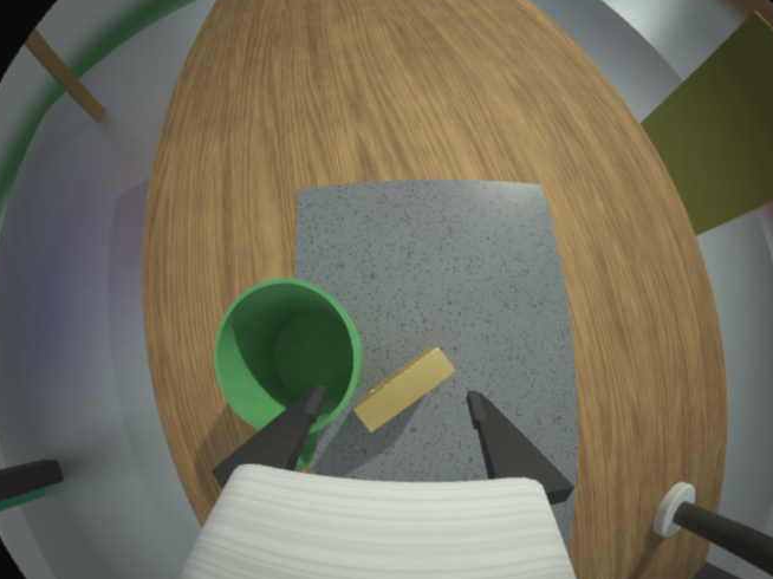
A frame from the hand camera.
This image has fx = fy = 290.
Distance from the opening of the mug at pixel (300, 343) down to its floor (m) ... 0.087 metres
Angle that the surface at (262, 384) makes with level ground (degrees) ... 86°
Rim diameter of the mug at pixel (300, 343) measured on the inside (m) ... 0.087 metres
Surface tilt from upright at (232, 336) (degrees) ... 2°
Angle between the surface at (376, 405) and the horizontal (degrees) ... 0°
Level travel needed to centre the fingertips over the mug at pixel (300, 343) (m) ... 0.070 metres
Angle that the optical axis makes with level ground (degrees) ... 78°
